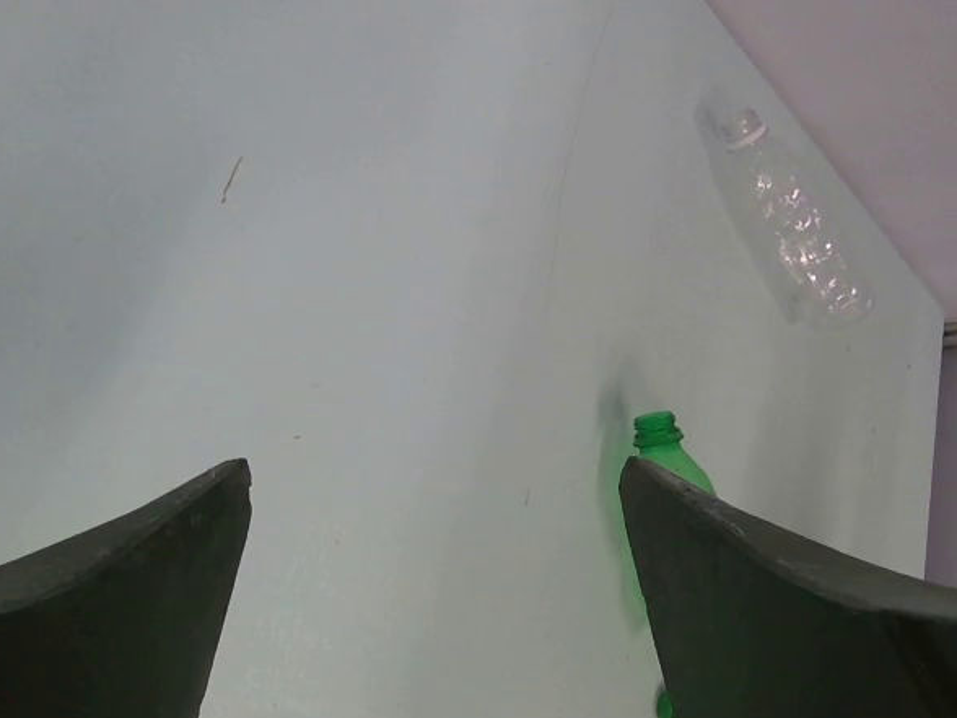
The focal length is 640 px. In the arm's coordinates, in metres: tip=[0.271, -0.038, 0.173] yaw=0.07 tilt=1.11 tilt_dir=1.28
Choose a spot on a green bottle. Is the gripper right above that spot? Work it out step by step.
Green bottle: at (658, 438)
Where the gripper would land: (225, 470)
Gap right in the picture ≈ 0.264 m
Gap up in the picture ≈ 0.019 m
Picture right, in the arm's axes = (cos(yaw), sin(yaw)) = (cos(0.07), sin(0.07)) = (0.998, 0.070)
Picture up, in the arm's axes = (-sin(yaw), cos(yaw)) = (-0.070, 0.998)
Move = gap right · picture right + gap up · picture up = 0.264 · (0.998, 0.070) + 0.019 · (-0.070, 0.998) = (0.262, 0.037) m
Goal = tip + move = (0.271, -0.038) + (0.262, 0.037) = (0.533, -0.001) m
Distance to move = √(0.262² + 0.037²) = 0.265 m
Lined up (within 0.02 m)? 0.265 ≥ 0.02, so no
